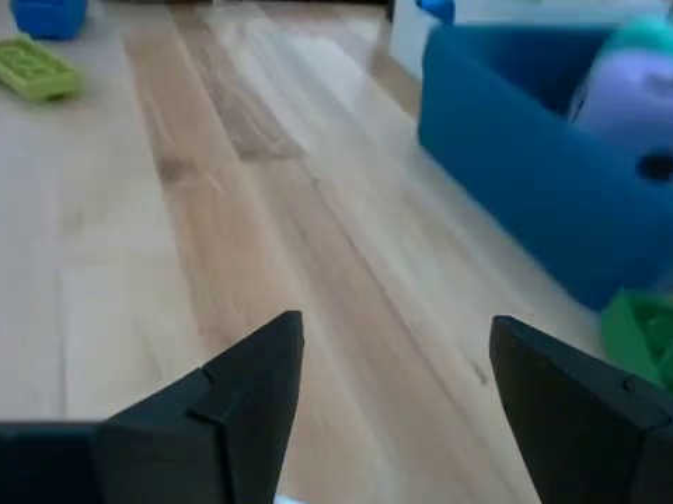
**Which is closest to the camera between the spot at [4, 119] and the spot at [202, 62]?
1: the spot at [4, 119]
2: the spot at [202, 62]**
1

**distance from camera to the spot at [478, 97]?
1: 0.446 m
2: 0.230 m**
2

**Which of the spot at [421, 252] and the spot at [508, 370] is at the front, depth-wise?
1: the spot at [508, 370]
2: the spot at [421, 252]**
1

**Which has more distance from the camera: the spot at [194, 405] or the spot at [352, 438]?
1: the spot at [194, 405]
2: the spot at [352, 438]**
2

